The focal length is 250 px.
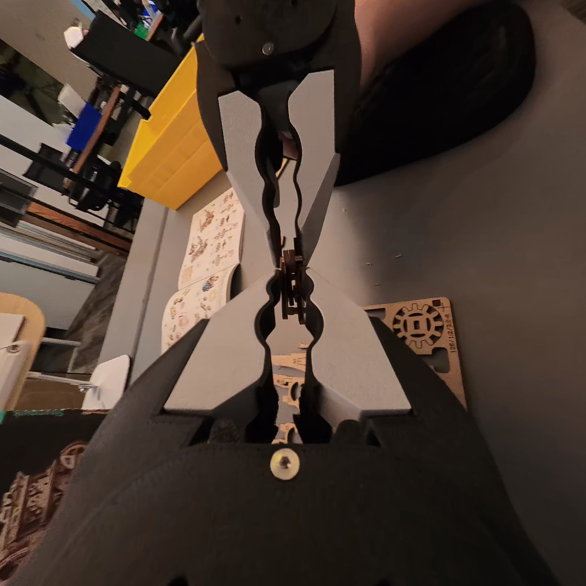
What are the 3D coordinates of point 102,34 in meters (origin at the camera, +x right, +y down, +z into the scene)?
(-0.711, -0.966, 0.917)

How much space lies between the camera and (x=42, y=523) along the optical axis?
0.243 meters

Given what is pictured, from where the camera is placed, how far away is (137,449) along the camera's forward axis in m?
0.056

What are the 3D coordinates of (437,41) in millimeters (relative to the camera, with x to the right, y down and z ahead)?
(122, -213, 208)

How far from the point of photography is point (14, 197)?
5.390ft

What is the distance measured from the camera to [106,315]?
2.949 m

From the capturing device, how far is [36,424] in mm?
262

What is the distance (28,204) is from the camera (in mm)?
1698

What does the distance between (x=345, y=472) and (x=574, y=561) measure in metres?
0.138

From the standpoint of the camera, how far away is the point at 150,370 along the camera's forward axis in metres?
0.075

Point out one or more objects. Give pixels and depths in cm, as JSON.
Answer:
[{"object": "small wooden assembly", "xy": [290, 285], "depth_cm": 13.7}]

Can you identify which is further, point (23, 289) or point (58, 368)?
point (58, 368)

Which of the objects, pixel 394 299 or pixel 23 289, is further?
pixel 23 289

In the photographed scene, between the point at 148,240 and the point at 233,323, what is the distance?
58.8cm

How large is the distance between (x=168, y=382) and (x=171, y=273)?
0.409 meters

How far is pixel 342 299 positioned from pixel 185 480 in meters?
0.079

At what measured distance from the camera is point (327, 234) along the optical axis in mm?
241

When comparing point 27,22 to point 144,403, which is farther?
point 27,22
